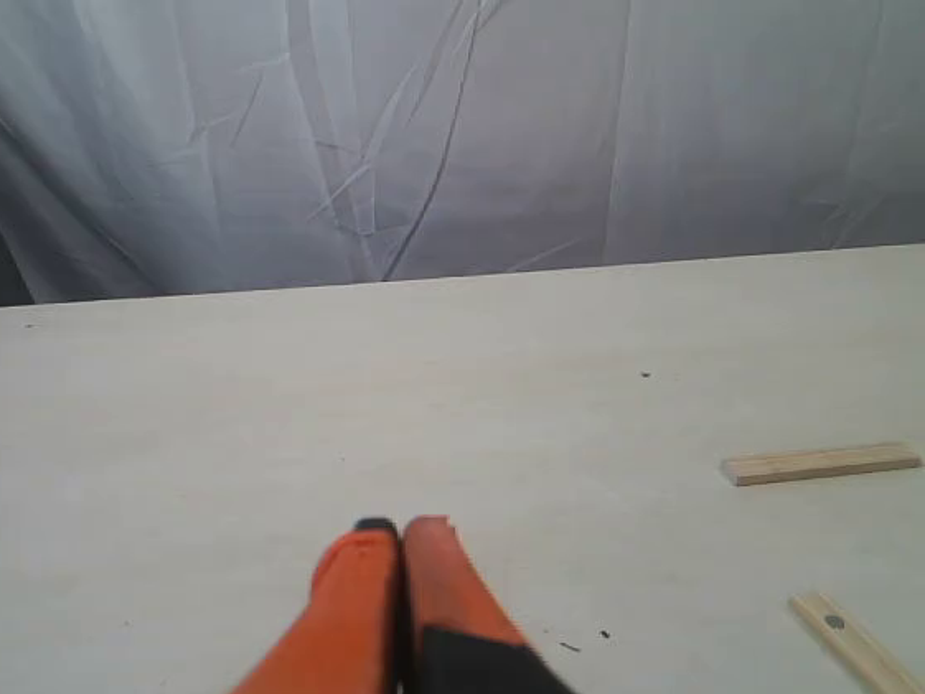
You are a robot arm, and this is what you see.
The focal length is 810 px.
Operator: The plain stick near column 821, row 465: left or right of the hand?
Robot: Right
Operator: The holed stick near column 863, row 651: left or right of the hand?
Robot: Right
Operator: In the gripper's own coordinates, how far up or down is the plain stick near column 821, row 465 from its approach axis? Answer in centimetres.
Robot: Down: 14.3 centimetres
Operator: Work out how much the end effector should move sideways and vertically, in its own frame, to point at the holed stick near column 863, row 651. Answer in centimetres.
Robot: Right: 19.5 centimetres and down: 16.4 centimetres
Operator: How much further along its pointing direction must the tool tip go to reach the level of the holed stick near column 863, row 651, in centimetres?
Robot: ~17.8 centimetres
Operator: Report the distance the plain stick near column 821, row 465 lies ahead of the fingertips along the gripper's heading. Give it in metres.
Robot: ~0.304 metres
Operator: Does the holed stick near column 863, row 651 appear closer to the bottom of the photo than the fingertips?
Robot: Yes
